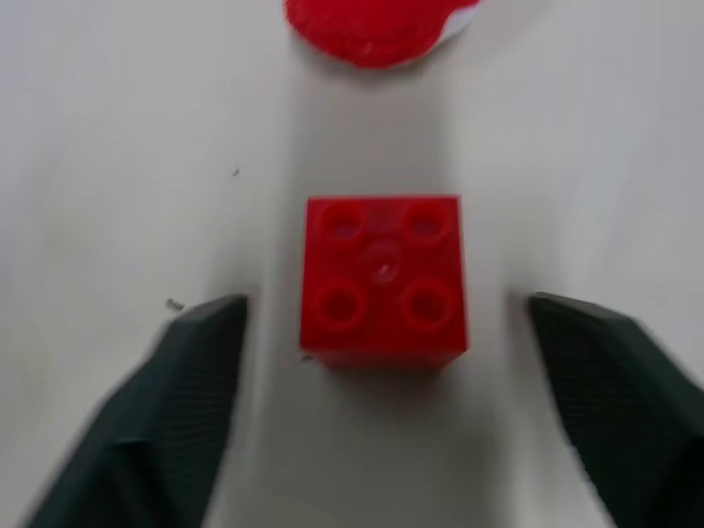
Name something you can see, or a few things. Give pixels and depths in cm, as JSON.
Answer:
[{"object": "red cube", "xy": [382, 274], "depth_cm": 8.1}]

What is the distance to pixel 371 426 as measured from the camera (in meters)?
0.097

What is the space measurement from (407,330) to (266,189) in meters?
0.063

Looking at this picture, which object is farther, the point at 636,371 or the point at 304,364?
the point at 304,364

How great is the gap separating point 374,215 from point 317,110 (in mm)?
56

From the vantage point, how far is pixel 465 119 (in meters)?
0.120

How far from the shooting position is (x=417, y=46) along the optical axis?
11.8 cm

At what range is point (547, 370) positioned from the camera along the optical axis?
0.089 metres

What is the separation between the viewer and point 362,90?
4.97 inches

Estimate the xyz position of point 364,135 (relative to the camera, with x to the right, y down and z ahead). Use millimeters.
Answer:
(5, -36, 122)

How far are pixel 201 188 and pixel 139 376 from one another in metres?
0.068

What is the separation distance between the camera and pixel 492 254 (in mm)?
107

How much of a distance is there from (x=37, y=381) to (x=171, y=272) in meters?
0.042

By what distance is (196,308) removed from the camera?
3.39 inches

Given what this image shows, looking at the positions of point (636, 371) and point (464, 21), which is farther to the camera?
point (464, 21)

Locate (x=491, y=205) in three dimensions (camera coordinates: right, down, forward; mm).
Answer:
(37, -15, 112)

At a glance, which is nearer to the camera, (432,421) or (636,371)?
(636,371)

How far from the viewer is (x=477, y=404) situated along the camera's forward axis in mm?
97
